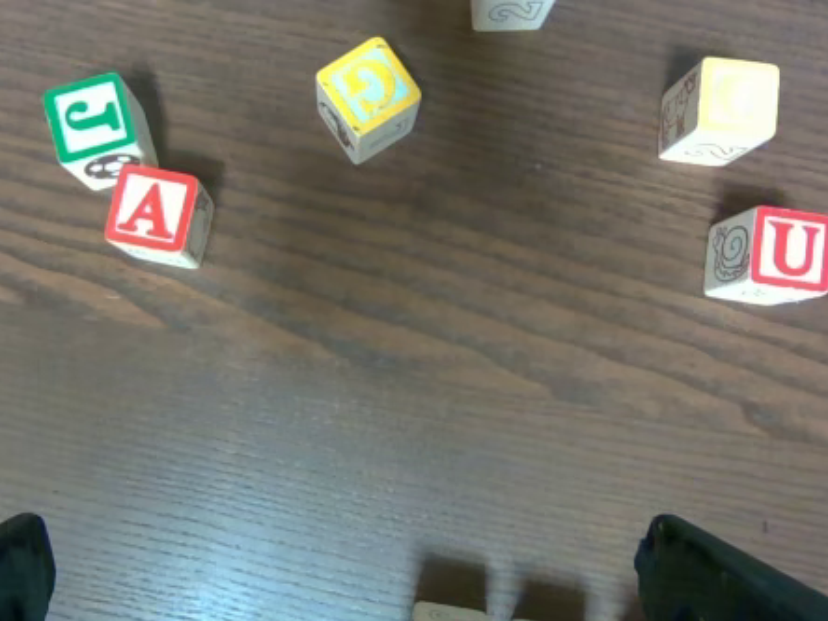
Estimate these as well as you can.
Question: If I nudge the red-bordered cube seen at <159, 217> horizontally to decrease its separation from the gripper, does it move left or right?
Answer: right

Question: Would the green-R wooden cube seen at <94, 109> get closer to the centre if the camera's view shifted left?
Answer: yes

Question: Poking the red-bordered cube seen at <159, 217> so it moves toward the image's vertical centre line: left or right side?
Answer: left

Question: If I poke the green-R wooden cube seen at <94, 109> on its left side, will it slide toward the centre of the photo?
Answer: yes

